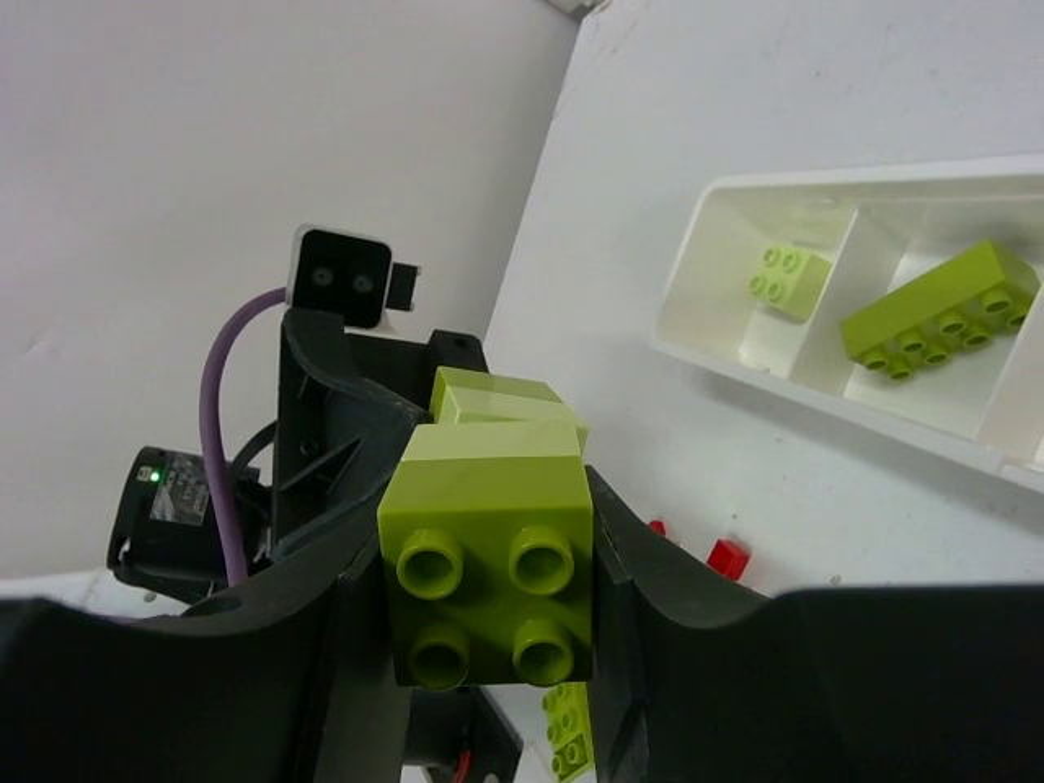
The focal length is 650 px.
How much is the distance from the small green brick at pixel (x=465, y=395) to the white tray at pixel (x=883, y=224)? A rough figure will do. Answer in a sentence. The actual distance between the small green brick at pixel (x=465, y=395) and the white tray at pixel (x=883, y=224) is close to 0.23 meters.
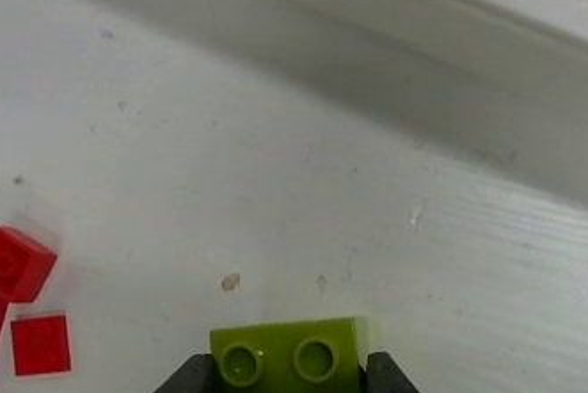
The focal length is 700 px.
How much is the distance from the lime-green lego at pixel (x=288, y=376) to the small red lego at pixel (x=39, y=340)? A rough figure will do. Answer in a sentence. The actual distance between the lime-green lego at pixel (x=288, y=376) and the small red lego at pixel (x=39, y=340) is close to 0.09 meters.
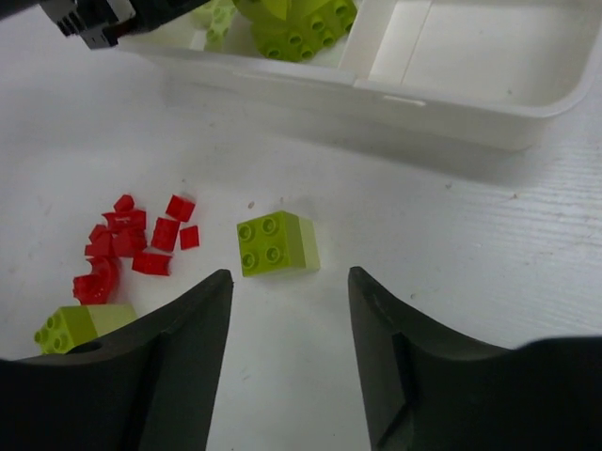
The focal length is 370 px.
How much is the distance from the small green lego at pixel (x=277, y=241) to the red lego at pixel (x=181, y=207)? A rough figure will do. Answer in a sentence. The actual distance between the small green lego at pixel (x=277, y=241) and the red lego at pixel (x=181, y=207) is close to 0.11 meters.
